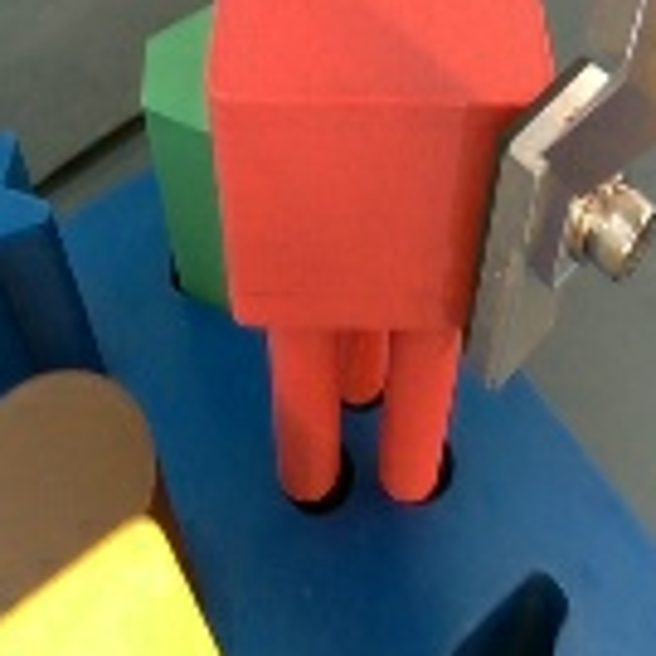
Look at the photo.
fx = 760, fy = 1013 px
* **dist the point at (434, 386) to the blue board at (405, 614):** 4.5 centimeters
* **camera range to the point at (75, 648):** 7.4 centimeters
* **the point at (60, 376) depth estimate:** 15.4 centimeters
